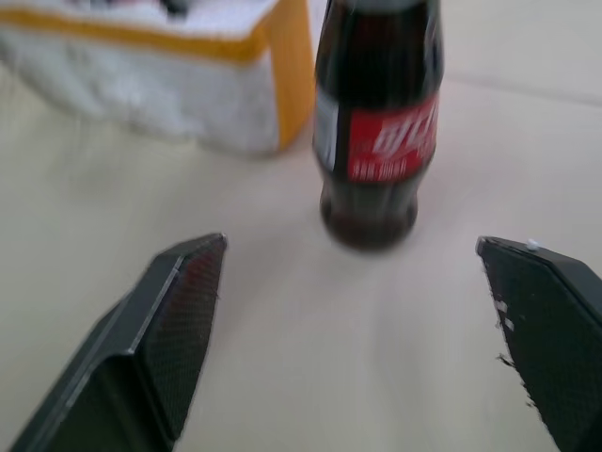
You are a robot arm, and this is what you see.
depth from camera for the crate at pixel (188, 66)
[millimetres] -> 202 millimetres
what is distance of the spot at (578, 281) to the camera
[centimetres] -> 6.8 centimetres
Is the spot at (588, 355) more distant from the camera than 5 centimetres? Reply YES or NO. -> YES
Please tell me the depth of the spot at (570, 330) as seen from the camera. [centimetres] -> 6.5 centimetres
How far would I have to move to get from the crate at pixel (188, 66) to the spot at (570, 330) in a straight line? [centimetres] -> 20.4 centimetres
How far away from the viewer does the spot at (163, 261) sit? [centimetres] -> 7.4 centimetres
